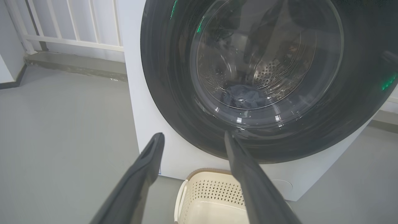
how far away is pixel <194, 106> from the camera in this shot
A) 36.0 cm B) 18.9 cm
A) 36.0 cm
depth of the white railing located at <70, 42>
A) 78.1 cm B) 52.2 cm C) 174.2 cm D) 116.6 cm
D) 116.6 cm
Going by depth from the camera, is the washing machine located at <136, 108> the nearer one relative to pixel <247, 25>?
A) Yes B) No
B) No
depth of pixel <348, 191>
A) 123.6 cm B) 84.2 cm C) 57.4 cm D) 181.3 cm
C) 57.4 cm
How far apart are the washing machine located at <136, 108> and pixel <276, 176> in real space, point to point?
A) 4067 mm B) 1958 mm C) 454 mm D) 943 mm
C) 454 mm
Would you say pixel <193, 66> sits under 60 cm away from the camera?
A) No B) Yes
B) Yes
